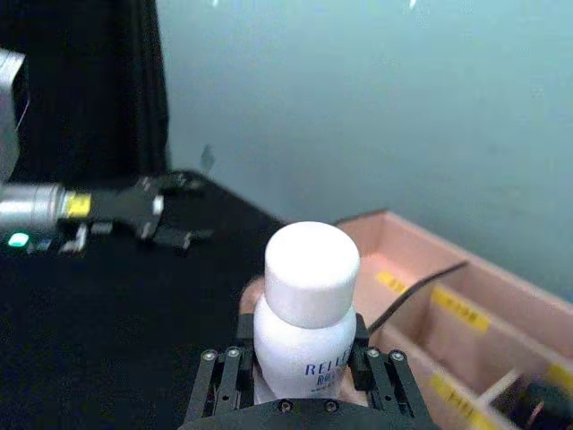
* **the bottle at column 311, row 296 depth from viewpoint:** 12 cm.
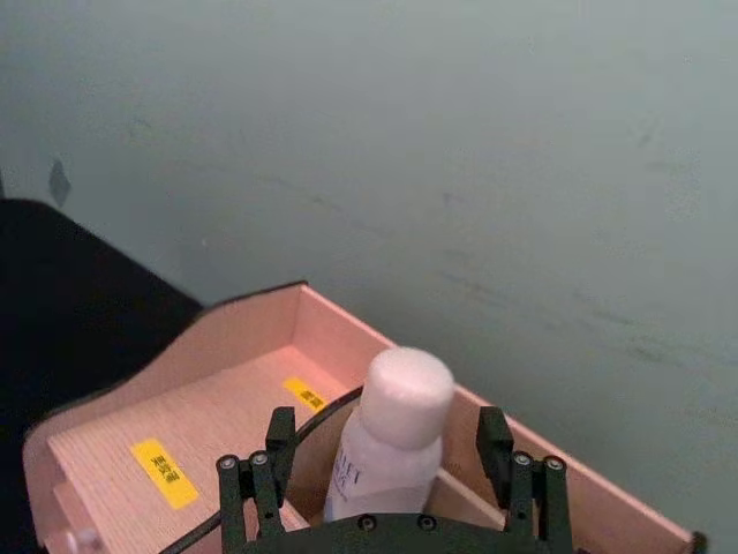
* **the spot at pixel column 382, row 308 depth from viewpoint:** 40 cm.
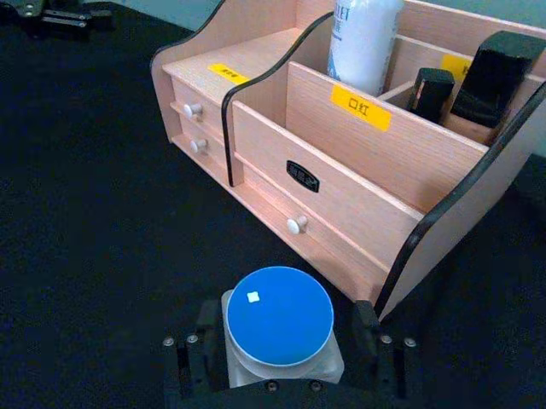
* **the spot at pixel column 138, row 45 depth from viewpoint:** 57 cm.
